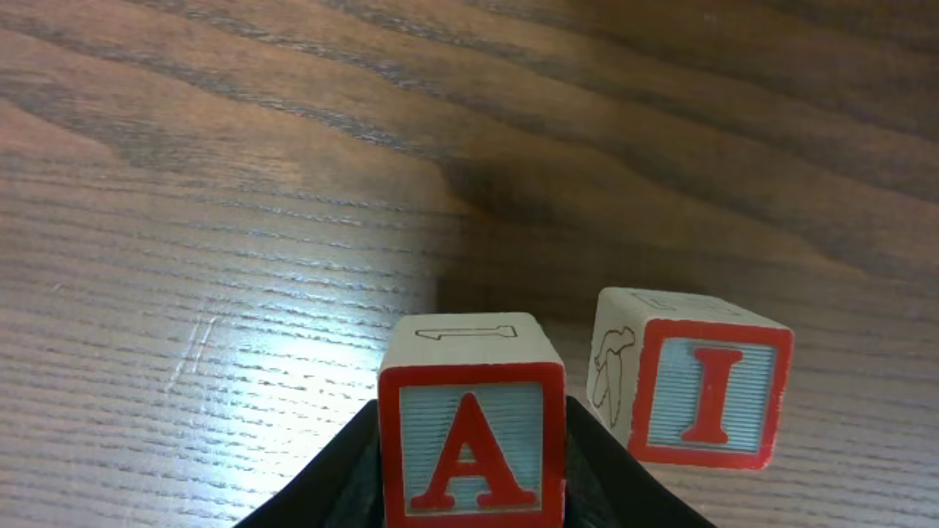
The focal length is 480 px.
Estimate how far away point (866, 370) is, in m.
0.12
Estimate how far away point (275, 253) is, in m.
0.12
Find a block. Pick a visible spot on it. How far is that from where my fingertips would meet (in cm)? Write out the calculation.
Where the fingertips would meet: pixel (464, 436), depth ≈ 9.5 cm
Block: pixel (471, 373), depth ≈ 7.3 cm
Forward = object depth - fingertip depth = 7.3 - 9.5 = -2.2 cm
Right of the fingertips ≈ 0.1 cm
Down from the fingertips ≈ -1.8 cm
Distance = √(forward² + right² + down²) = √((-2.2)² + 0.1² + (-1.8)²) = 2.8 cm
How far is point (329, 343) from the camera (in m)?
0.12
